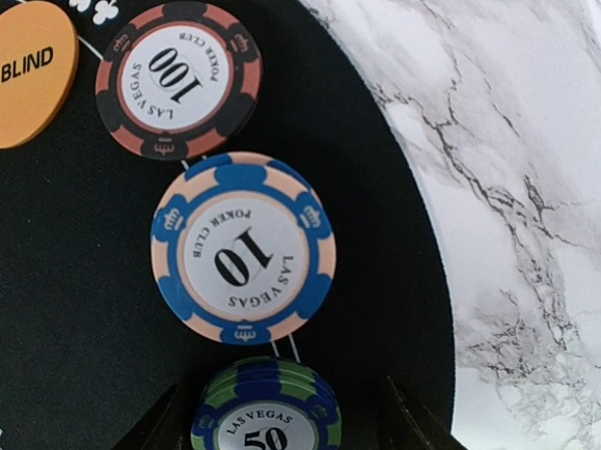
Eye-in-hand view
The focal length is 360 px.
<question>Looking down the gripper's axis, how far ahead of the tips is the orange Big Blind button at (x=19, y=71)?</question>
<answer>3.3 cm in the pointing direction.</answer>
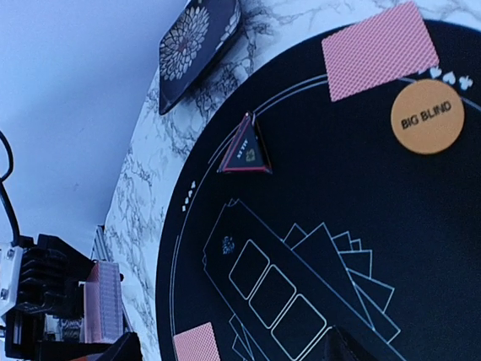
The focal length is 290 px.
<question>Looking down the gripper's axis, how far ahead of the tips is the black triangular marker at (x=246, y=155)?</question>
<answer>19.6 cm in the pointing direction.</answer>
